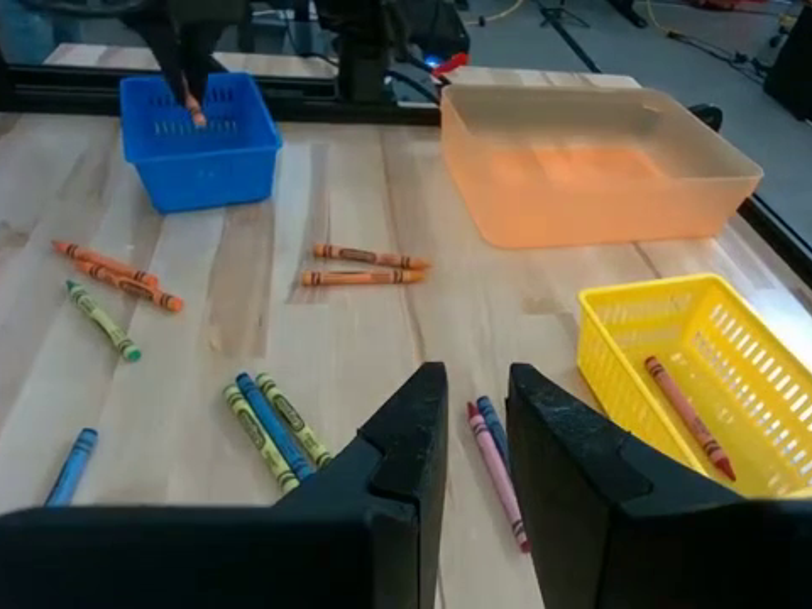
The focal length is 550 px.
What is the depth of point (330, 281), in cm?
40.4
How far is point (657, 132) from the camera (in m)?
0.603
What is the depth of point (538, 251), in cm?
46.6
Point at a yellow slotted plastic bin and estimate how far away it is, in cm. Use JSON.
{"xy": [804, 450], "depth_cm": 31.5}
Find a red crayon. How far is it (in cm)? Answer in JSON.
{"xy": [653, 366], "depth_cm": 37.0}
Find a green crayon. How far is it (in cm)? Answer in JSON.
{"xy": [127, 349], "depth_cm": 33.4}
